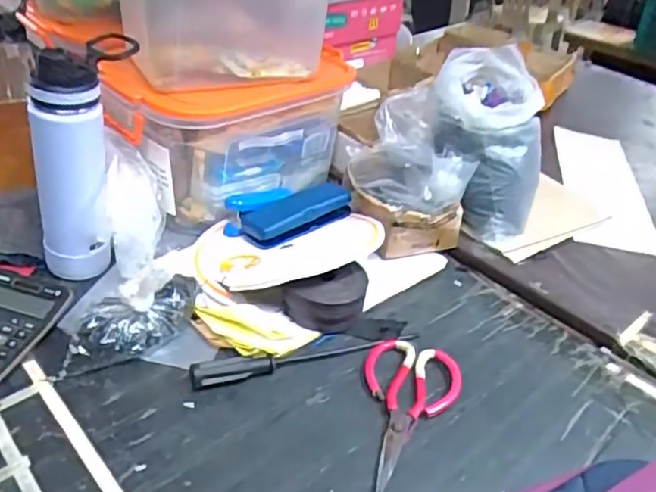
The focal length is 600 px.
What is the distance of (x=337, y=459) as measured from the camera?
558 millimetres

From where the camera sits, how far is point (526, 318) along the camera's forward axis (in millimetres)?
767

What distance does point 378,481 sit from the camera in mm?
541

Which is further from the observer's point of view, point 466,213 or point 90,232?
point 466,213

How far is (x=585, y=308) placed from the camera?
2.440 ft

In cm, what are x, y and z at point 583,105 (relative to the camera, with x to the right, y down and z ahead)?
(58.4, -32.1, 136.8)

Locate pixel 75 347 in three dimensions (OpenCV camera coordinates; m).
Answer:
(-0.258, 0.104, 0.612)

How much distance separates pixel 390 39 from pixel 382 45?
2.0 centimetres

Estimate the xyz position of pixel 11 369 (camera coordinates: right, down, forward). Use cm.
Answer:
(-32.0, 12.4, 60.6)

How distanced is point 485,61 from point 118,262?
1.910 feet

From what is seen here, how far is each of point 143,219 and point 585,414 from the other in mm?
538

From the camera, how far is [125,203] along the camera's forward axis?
0.691 metres

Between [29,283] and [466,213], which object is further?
[466,213]

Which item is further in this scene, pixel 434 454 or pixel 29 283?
pixel 29 283

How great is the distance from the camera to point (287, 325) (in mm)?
685

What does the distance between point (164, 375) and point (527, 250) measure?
517mm

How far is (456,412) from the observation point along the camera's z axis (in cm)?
61.7

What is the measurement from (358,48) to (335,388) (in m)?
0.746

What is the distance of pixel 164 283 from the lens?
642mm

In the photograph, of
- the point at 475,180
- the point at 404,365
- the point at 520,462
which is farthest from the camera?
the point at 475,180

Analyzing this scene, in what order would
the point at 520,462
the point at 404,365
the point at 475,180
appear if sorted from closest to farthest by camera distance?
the point at 520,462
the point at 404,365
the point at 475,180

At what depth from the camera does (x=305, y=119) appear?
0.855m

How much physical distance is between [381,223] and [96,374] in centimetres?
38.6
